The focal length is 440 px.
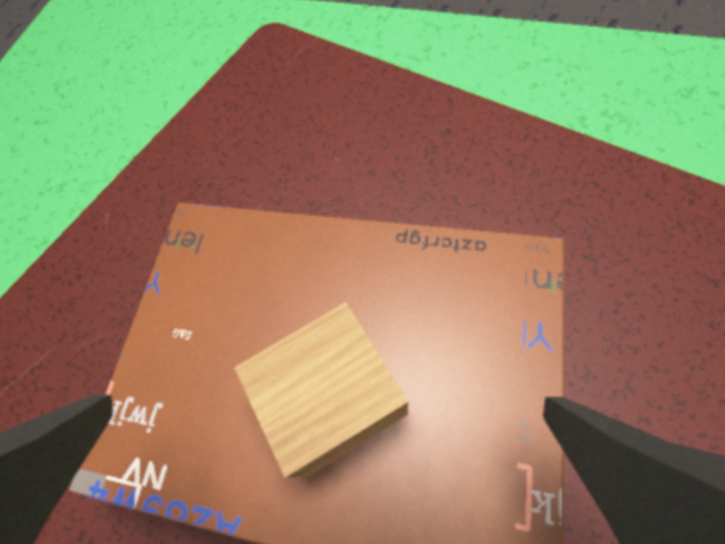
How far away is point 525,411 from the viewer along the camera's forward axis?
0.520 feet

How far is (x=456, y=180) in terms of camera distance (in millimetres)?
247

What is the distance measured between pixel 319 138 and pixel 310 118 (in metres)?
0.018

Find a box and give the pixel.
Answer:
(429, 330)

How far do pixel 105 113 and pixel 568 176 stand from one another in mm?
300

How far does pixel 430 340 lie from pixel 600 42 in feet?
0.748

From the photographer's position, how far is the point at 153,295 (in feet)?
0.622

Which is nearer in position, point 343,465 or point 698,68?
point 343,465

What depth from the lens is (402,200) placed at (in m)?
0.245

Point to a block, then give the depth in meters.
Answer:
(321, 392), 0.133 meters

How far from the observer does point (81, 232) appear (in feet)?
0.844

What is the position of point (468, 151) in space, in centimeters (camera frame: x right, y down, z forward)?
(5.8, -6.7, 25.4)

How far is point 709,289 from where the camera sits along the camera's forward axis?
0.212 m

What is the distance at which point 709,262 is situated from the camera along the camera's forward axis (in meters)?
0.217

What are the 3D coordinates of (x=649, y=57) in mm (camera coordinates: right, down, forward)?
(164, -123, 271)

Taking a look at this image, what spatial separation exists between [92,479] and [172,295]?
7.7cm

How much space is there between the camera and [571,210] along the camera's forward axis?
234 mm

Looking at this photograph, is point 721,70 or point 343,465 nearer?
point 343,465
